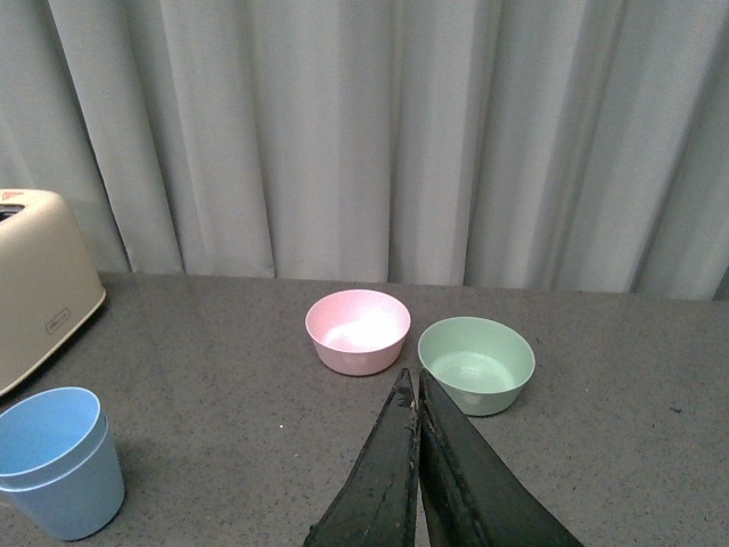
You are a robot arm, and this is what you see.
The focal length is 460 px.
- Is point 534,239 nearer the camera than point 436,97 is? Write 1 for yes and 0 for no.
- 0
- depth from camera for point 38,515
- Point 38,515 sits about 31.5 centimetres away.
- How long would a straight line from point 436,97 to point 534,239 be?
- I get 24.2 centimetres.
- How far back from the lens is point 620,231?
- Close to 62.9 centimetres.
